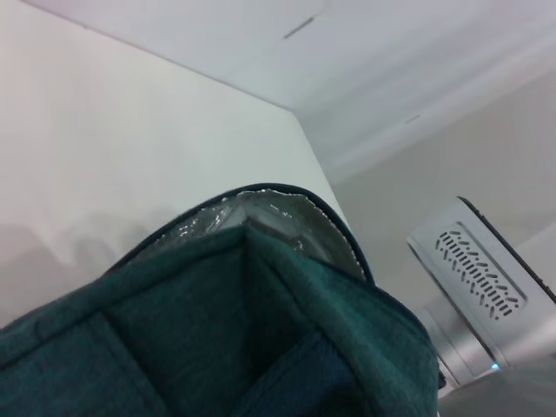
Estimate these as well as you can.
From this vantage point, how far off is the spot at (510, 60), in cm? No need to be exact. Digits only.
116
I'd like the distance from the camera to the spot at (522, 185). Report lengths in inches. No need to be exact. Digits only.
60
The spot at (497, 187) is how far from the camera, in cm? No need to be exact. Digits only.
154
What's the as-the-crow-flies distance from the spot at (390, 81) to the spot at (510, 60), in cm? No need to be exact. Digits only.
37
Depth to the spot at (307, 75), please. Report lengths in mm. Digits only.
793
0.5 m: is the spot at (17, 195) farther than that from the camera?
no
